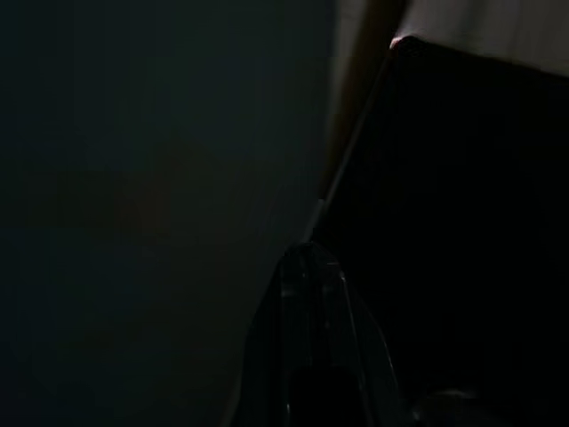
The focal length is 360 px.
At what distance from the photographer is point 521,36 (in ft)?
3.019
